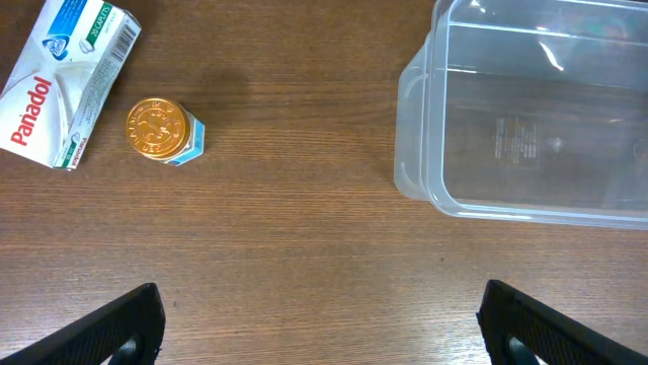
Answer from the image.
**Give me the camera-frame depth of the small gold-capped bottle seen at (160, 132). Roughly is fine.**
211 mm

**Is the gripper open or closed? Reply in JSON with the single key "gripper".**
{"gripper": "open"}

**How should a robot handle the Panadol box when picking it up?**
Grip it gently across its narrower sides so that the carton isn't crushed.

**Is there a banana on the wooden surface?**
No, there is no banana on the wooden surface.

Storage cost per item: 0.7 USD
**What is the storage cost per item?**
The storage cost is 0.7 USD per item.

